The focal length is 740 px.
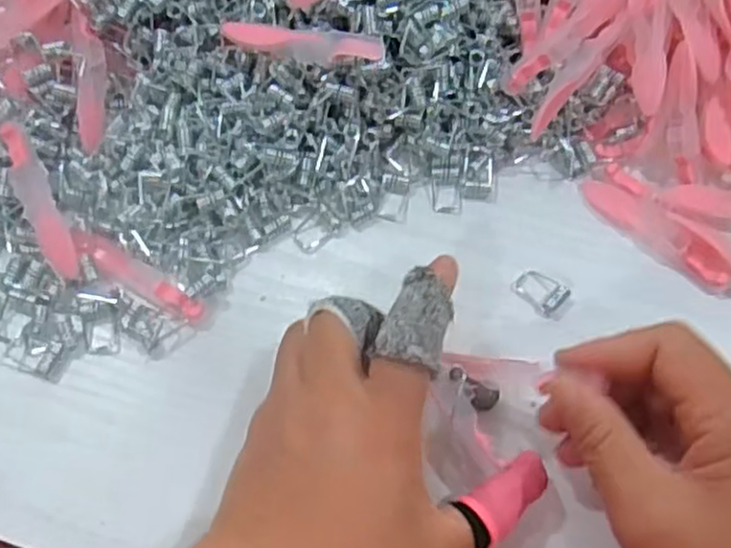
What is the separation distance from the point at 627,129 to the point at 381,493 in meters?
0.22

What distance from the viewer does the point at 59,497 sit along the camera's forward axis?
300 millimetres

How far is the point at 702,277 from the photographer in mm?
339

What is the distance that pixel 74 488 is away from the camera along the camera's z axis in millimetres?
302

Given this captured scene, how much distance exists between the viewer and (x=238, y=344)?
32.6cm

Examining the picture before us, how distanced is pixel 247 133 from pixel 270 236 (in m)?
0.05

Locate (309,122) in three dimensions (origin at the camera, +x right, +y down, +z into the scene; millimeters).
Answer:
(-27, -73, 350)

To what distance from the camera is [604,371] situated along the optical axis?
26.4cm

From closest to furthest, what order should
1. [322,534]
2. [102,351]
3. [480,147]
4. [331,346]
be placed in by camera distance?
[322,534]
[331,346]
[102,351]
[480,147]

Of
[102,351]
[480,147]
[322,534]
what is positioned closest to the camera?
[322,534]

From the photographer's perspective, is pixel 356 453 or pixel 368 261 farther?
pixel 368 261

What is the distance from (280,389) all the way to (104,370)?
0.301 ft

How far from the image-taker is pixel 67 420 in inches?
12.33

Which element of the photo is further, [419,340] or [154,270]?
[154,270]

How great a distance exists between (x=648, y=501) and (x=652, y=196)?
165 millimetres

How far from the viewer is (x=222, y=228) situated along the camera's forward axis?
0.34 m

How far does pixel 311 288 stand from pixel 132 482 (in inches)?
4.38

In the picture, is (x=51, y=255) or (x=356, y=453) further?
(x=51, y=255)

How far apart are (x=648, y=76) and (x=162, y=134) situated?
0.767ft

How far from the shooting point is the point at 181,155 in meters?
0.34

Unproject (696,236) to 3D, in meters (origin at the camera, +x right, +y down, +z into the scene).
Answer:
(0.152, -0.017, 0.336)

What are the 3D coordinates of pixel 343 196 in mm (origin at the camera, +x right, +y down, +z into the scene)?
(-11, -37, 351)

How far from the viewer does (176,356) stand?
325mm
